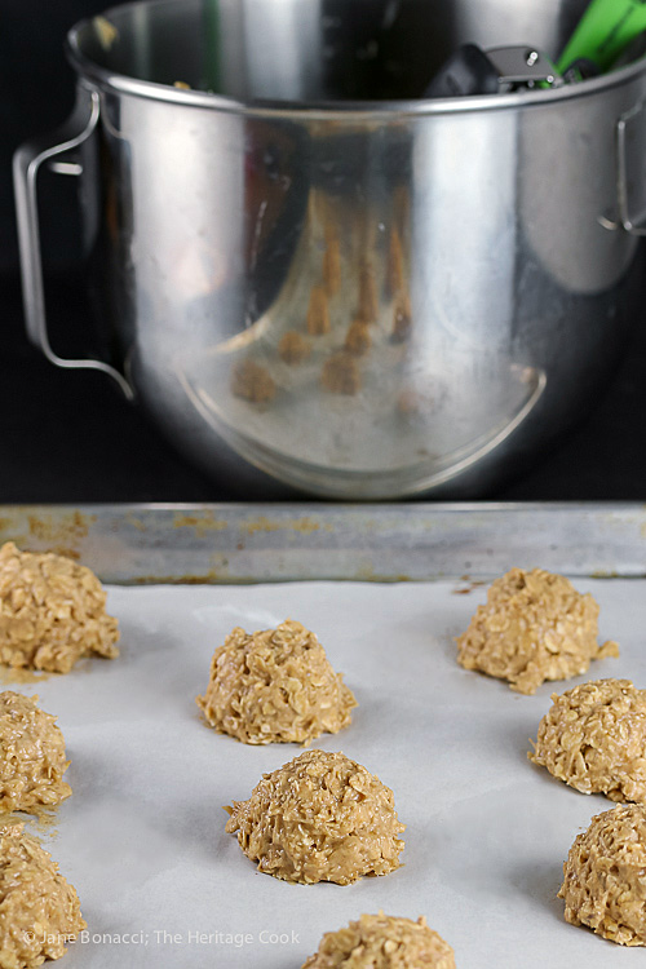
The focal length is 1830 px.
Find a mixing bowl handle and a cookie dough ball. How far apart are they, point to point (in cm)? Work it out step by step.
Mixing bowl handle: at (31, 228), depth: about 66.0 cm
Cookie dough ball: at (319, 822), depth: about 52.9 cm
Gap across the image: about 21.7 cm
Depth gap = 66.0 - 52.9 = 13.1 cm
Total distance = sqrt(gap across the image^2 + depth gap^2) = sqrt(21.7^2 + 13.1^2) = 25.3 cm
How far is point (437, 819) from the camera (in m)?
0.55
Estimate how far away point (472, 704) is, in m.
0.60
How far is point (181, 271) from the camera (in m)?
0.64
